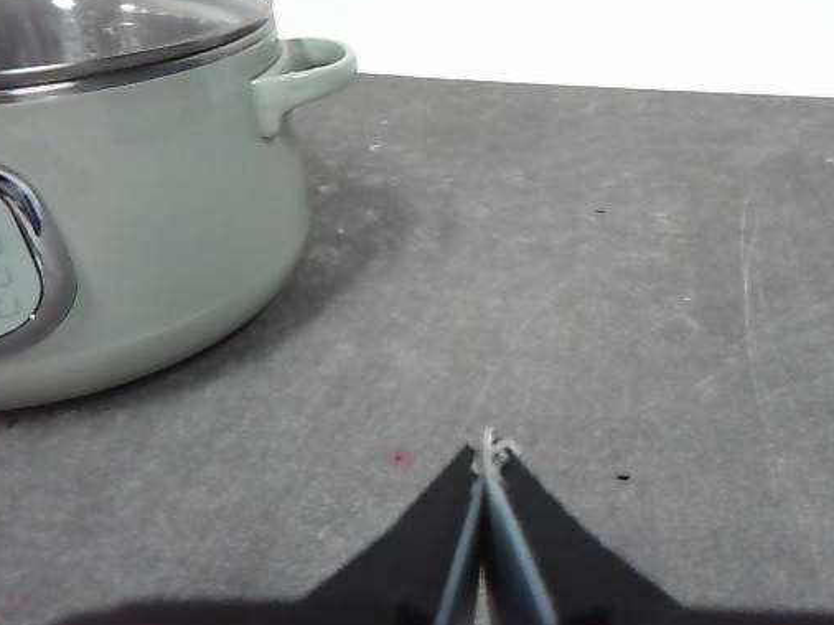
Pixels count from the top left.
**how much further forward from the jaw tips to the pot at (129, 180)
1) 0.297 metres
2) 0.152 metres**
2)

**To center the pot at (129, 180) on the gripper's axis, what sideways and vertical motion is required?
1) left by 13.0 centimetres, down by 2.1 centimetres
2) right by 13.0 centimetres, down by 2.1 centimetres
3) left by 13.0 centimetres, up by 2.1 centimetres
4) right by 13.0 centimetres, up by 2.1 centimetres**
3)

